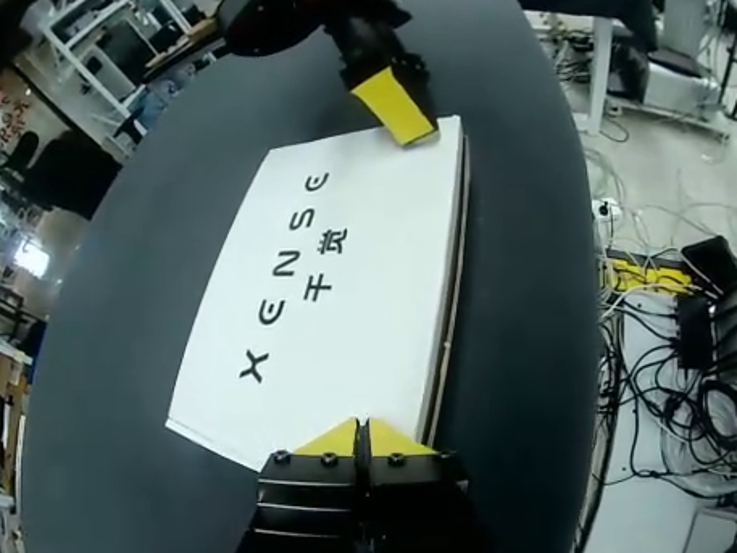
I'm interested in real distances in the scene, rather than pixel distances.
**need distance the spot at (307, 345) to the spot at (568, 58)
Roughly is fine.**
Roughly 198 centimetres.

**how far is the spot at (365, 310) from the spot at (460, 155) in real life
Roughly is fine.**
Around 10 centimetres, point to point.

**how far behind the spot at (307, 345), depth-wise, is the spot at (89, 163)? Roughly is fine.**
Looks like 108 centimetres.

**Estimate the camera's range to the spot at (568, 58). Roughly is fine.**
129 centimetres or so.

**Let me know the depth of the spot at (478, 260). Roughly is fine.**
19 centimetres or so.

